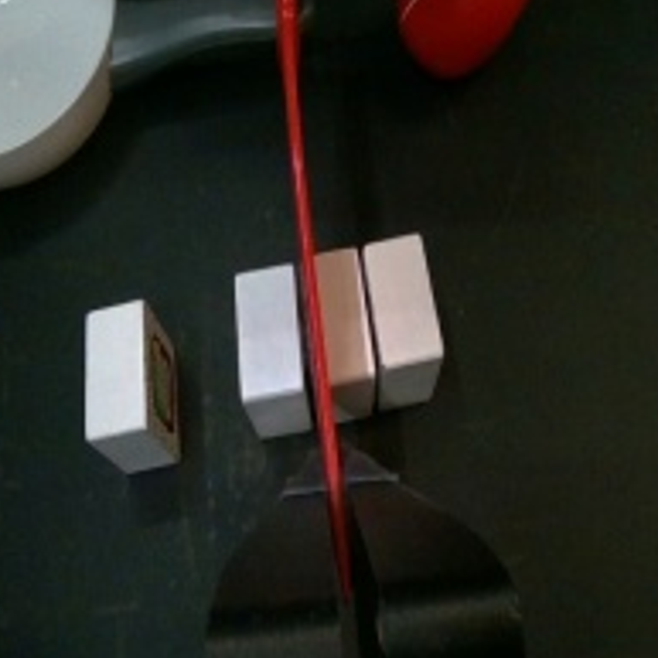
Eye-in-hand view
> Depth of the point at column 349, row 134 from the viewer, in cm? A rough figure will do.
24 centimeters
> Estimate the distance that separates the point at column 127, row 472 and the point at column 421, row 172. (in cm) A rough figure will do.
15 centimeters
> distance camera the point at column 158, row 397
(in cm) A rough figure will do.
18 centimeters
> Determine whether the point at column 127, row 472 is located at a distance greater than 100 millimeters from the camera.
yep
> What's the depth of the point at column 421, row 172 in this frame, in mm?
233 millimeters
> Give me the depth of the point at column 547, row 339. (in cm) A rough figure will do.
21 centimeters
